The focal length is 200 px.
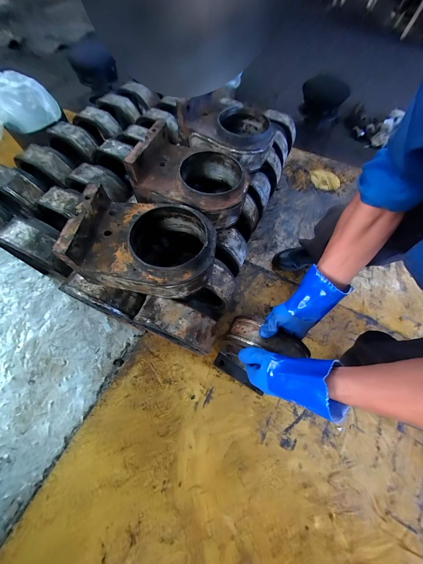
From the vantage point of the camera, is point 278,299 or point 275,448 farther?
point 278,299

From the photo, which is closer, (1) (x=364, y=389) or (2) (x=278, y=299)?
(1) (x=364, y=389)

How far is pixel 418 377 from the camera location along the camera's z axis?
27.1cm

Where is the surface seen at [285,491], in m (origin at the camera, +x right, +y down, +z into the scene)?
(0.225, 0.639, 0.609)

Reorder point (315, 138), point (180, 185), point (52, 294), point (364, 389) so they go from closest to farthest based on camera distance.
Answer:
1. point (364, 389)
2. point (180, 185)
3. point (52, 294)
4. point (315, 138)

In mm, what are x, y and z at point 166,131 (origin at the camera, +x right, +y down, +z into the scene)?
(-136, -449, 595)

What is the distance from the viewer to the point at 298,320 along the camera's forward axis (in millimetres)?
425

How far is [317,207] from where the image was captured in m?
1.17

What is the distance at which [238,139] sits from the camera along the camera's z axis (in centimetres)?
66.5

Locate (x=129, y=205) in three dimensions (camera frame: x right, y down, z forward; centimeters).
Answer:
(-21.5, -20.0, 52.1)

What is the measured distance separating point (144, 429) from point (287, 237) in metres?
1.02

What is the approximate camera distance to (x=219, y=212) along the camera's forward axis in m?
0.54

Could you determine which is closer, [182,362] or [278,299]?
[182,362]

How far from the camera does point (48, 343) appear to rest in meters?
0.75

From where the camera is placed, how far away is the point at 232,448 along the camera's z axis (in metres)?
0.64

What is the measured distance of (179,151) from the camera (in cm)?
62.5

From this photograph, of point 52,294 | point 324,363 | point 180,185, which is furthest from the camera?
point 52,294

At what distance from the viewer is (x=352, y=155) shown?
1.50 meters

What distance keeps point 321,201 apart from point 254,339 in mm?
1100

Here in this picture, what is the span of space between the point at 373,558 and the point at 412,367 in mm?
733

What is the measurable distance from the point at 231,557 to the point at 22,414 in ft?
2.47

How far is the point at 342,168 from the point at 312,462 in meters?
1.63

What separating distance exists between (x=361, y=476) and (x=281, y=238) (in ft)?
3.09
